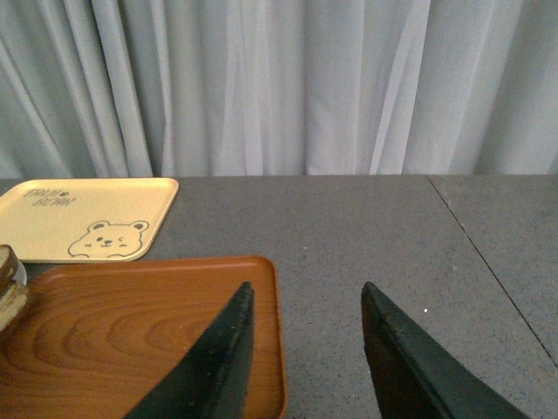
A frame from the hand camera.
To line the gripper up with the tray @ (107, 327), it should move 20 centimeters to the left and 23 centimeters down.
Measured along the approach axis, the fingertips are short of the tray @ (107, 327) by 19 centimeters.
